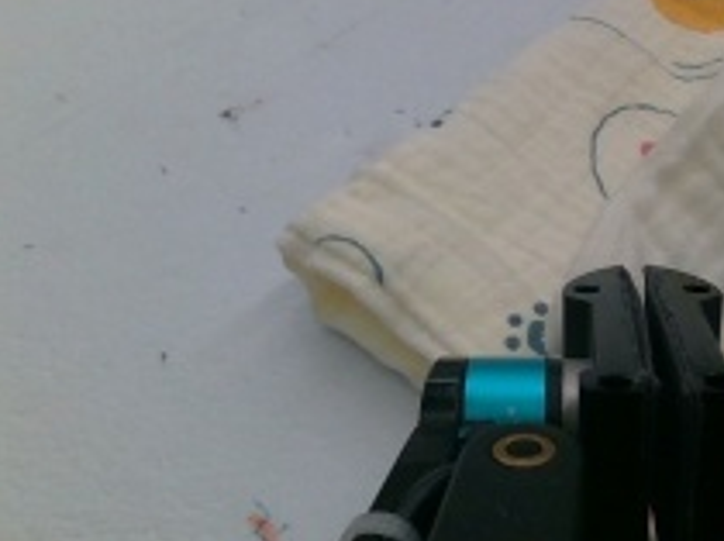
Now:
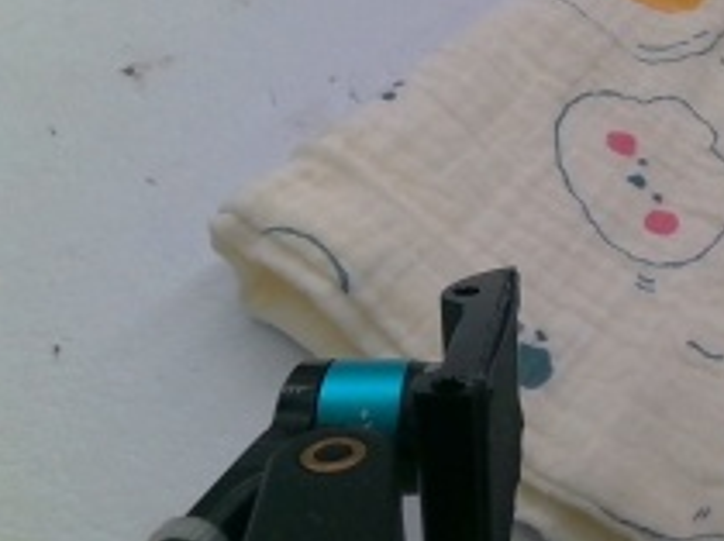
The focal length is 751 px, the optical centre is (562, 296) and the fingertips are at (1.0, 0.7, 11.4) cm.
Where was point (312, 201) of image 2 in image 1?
[355, 212]
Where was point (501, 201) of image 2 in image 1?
[536, 204]
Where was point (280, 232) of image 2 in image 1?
[328, 241]
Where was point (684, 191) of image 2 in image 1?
[713, 193]
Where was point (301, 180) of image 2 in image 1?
[350, 197]
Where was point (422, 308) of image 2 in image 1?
[449, 292]
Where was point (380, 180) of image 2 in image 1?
[421, 192]
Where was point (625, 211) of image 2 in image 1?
[655, 212]
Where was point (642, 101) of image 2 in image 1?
[676, 114]
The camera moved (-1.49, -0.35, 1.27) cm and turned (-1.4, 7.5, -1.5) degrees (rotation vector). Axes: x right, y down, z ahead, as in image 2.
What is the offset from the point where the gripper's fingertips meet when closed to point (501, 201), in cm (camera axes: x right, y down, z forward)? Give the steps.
In image 1: (536, 204)
Lens distortion: small
Corrected for the turn = (536, 204) rotated by (1.4, -7.5, 1.5) degrees = (439, 182)
Disparity in x = 439 - 501 = -62 px
Pixels from centre = 439 - 562 = -123 px
Depth = (focal length × move right - pixels from centre × move ahead) / disparity = (751 × (-1.49) - (-123) × 1.27) / (-62) = (-1118.99 - (-156.21)) / (-62) = -962.78 / (-62) = 15.5 cm
Right of the camera = (x - centre x) × depth / focal length = (501 - 562) × 15.5 / 751 = -1.3 cm
Down from the camera = (y - centre y) × depth / focal length = (201 - 296) × 15.5 / 751 = -2.0 cm
Offset = (right, down, depth) - fingertips = (-1.3, -2.0, 15.5) - (1.0, 0.7, 11.4) = (-2.3, -2.7, 4.1) cm
Would the fingertips close on that exact spot? no
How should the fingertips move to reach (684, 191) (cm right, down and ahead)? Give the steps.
In image 1: (713, 193)
Lens distortion: small
Corrected for the turn = (713, 193) rotated by (1.4, -7.5, 1.5) degrees = (616, 179)
Disparity in x = 616 - 684 = -68 px
Pixels from centre = 616 - 562 = 54 px
Depth = (focal length × move right - pixels from centre × move ahead) / disparity = (751 × (-1.49) - 54 × 1.27) / (-68) = (-1118.99 - 68.58) / (-68) = -1187.57 / (-68) = 17.5 cm
Right of the camera = (x - centre x) × depth / focal length = (684 - 562) × 17.5 / 751 = 2.8 cm
Down from the camera = (y - centre y) × depth / focal length = (191 - 296) × 17.5 / 751 = -2.4 cm
Offset = (right, down, depth) - fingertips = (2.8, -2.4, 17.5) - (1.0, 0.7, 11.4) = (1.8, -3.1, 6.1) cm
Would the fingertips close on that exact spot? no
